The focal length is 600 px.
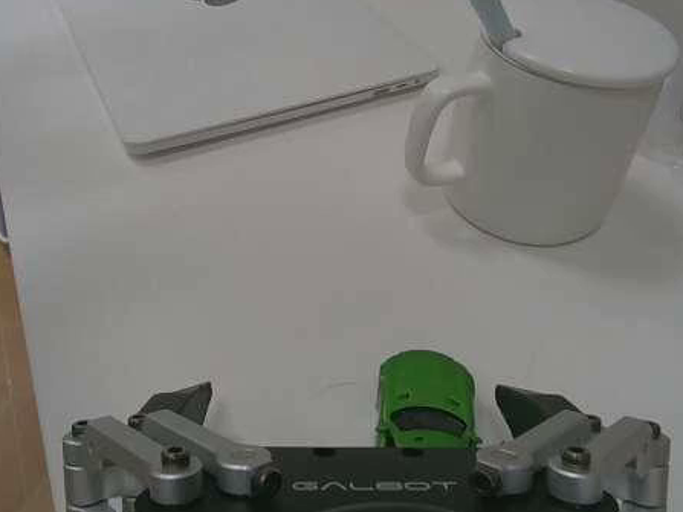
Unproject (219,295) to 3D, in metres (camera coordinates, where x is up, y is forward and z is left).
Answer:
(-0.018, 0.273, 0.056)

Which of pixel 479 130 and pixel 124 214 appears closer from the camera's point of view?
pixel 479 130

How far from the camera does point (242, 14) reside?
43.5cm

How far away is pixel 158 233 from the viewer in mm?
297

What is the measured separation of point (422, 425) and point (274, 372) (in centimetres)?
6.7

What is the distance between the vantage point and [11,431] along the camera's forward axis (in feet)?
3.30

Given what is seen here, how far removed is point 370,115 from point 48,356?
234mm

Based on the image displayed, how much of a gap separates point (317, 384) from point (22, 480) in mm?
928

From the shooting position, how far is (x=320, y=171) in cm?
33.7

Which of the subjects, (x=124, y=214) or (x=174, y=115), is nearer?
(x=124, y=214)

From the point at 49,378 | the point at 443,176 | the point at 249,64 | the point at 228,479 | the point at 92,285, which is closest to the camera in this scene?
the point at 228,479

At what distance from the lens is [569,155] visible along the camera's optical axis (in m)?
0.27

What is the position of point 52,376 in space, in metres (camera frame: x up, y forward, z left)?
(-0.049, 0.239, 0.118)

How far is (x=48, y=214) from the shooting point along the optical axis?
301mm

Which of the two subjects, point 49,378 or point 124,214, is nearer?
point 49,378

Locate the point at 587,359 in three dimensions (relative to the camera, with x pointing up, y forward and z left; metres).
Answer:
(-0.045, 0.261, -0.107)

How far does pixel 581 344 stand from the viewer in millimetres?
267

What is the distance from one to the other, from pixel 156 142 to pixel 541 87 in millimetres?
204

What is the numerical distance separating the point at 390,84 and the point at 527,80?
150mm

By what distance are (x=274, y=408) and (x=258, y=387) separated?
12 millimetres

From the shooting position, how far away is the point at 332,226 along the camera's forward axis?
307 millimetres

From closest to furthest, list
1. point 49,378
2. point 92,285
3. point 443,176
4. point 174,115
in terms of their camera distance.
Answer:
1. point 49,378
2. point 92,285
3. point 443,176
4. point 174,115

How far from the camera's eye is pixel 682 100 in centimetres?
39.3
